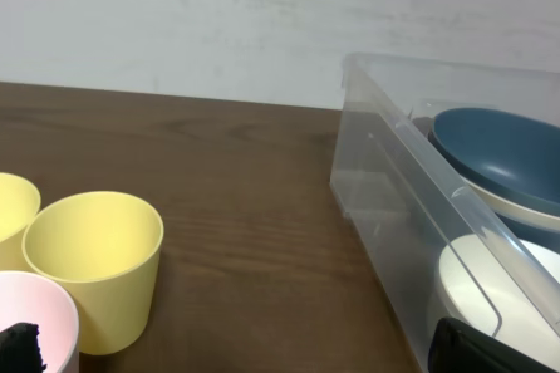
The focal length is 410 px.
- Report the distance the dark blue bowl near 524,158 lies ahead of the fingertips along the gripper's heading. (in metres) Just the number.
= 0.311
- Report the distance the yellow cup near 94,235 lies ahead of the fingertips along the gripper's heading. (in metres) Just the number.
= 0.164
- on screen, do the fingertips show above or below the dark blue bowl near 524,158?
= below
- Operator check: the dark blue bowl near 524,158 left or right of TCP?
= right
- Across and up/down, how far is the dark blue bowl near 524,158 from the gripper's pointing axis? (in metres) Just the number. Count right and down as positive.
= [0.297, 0.071]
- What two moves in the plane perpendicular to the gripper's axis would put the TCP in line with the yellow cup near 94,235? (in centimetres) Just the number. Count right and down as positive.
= [-8.9, 7.1]
